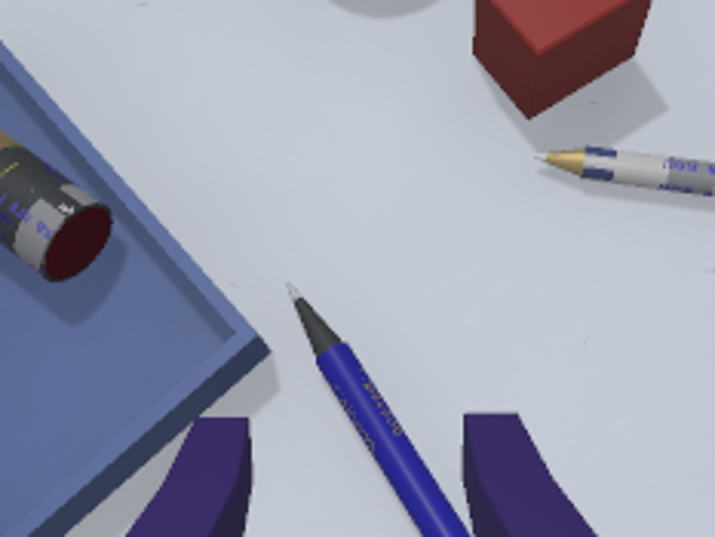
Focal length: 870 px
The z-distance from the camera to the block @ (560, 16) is 23 centimetres.
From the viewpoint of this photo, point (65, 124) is 25 centimetres away.
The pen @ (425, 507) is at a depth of 22 centimetres.
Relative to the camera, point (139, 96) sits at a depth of 28 centimetres.
